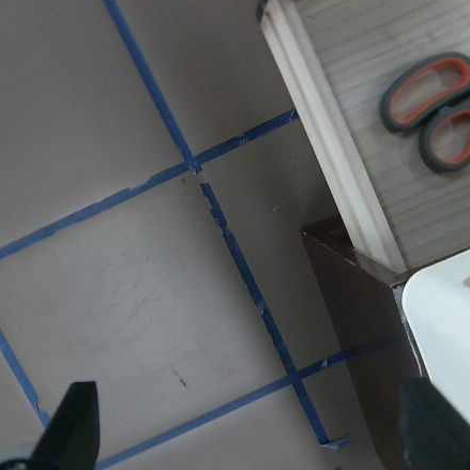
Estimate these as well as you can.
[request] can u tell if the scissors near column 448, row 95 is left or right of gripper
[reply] Looks like right.
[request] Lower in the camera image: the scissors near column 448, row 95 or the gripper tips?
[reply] The gripper tips are lower in the camera image.
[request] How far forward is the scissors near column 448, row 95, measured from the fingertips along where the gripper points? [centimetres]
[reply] Close to 19.7 centimetres.
